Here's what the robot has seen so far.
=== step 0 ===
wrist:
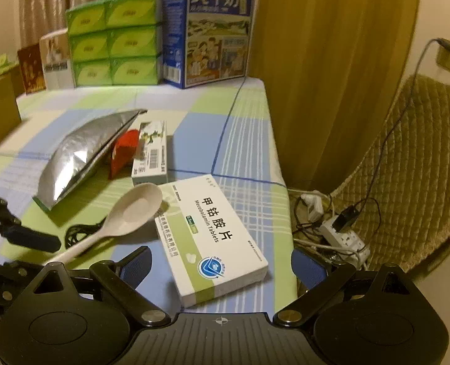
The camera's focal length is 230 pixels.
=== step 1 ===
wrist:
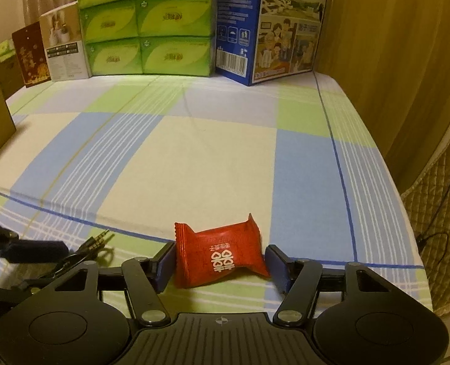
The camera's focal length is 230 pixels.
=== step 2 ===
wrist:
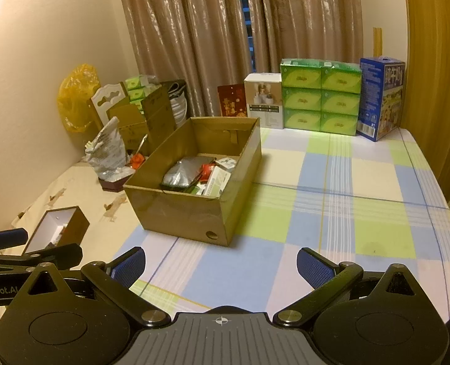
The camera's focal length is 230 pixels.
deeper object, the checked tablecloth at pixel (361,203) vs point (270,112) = point (270,112)
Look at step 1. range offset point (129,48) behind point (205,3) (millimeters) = 71
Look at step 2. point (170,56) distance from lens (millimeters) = 1720
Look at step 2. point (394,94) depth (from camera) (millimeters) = 617
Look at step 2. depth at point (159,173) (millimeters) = 562
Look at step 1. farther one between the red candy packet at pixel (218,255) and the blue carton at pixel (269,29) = blue carton
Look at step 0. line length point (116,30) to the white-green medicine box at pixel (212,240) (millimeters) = 542
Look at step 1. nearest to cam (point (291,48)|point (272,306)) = point (272,306)
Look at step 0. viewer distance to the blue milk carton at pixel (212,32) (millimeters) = 470
